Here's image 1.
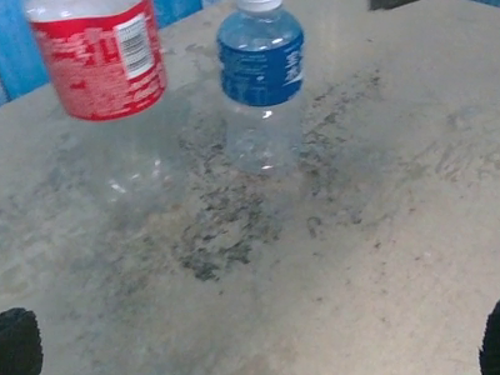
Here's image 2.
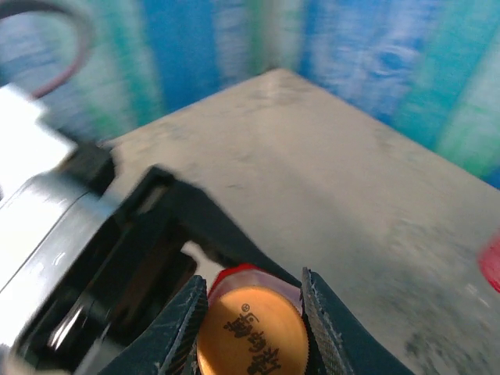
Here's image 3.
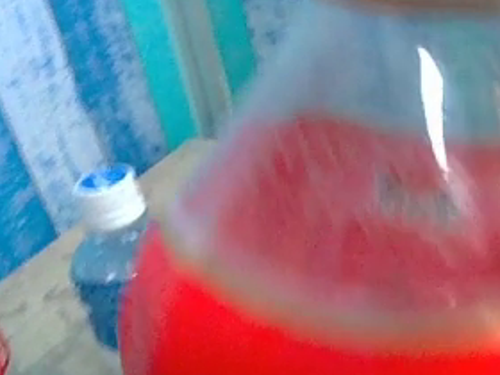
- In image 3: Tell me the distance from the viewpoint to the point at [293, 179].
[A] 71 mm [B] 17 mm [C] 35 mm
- [A] 71 mm
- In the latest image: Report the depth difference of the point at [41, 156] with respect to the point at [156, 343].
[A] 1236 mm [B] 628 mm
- [B] 628 mm
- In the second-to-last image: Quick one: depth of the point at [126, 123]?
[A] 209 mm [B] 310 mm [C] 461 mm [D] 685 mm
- [D] 685 mm
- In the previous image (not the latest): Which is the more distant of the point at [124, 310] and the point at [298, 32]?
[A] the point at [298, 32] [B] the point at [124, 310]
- [A] the point at [298, 32]
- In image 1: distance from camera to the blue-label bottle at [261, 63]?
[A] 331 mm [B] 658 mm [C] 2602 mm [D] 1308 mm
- [A] 331 mm
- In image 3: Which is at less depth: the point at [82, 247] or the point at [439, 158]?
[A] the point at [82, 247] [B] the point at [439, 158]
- [B] the point at [439, 158]
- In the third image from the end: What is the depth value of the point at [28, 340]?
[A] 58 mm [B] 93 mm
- [B] 93 mm
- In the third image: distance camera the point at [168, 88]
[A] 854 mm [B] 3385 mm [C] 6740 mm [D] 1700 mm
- [A] 854 mm
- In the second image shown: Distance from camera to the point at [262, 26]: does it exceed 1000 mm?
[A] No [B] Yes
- [A] No
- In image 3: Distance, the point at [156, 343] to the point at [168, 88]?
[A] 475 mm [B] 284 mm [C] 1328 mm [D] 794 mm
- [D] 794 mm
